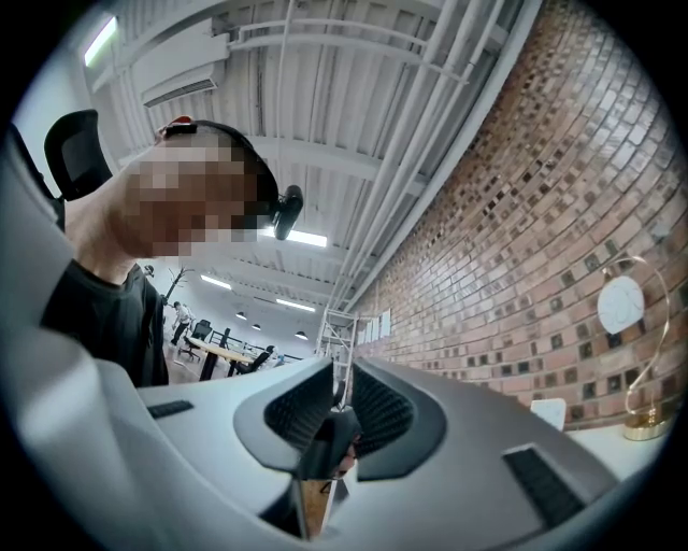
- farthest of the spot at (213, 288) and the spot at (257, 147): the spot at (213, 288)
- closest between the spot at (413, 185) and the spot at (290, 347): the spot at (413, 185)
- the spot at (326, 280) range from camera: 4.2 metres
- lens-to-spot at (287, 301) distance: 4.5 metres
- est. distance the spot at (326, 280) to the spot at (253, 324): 2.7 metres
- distance from camera to the spot at (253, 324): 4.5 metres
- Euclidean the spot at (257, 147)–the spot at (287, 301): 3.8 metres
